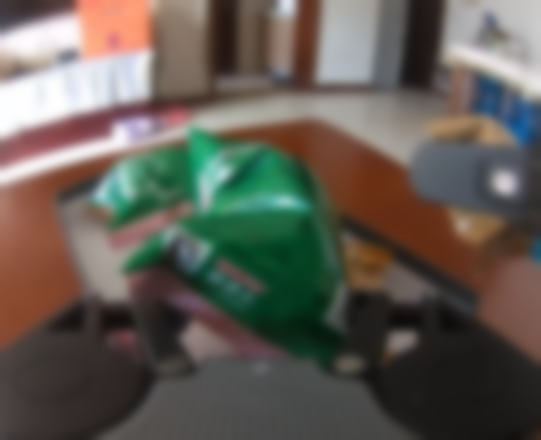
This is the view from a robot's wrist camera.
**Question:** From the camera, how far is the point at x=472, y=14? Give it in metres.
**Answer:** about 3.01 m

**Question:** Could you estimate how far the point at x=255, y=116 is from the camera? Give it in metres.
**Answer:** about 2.06 m

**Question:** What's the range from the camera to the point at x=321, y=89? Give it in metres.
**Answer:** about 2.90 m

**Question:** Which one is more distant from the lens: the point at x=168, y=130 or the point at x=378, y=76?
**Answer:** the point at x=378, y=76

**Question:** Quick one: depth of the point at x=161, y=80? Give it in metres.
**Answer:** about 2.01 m

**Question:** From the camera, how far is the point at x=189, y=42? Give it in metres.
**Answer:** about 1.94 m

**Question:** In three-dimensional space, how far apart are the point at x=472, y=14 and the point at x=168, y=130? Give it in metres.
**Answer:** about 4.88 m

